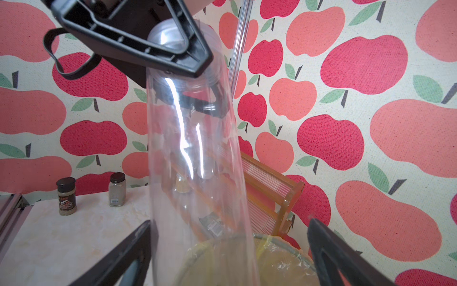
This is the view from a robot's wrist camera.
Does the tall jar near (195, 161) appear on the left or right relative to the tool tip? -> It's left for the tall jar near (195, 161).
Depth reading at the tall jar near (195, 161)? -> The depth is 3.5 in.
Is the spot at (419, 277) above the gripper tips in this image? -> No.
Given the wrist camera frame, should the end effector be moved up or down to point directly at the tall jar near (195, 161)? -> Nudge it up.
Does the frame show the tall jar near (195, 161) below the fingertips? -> No.
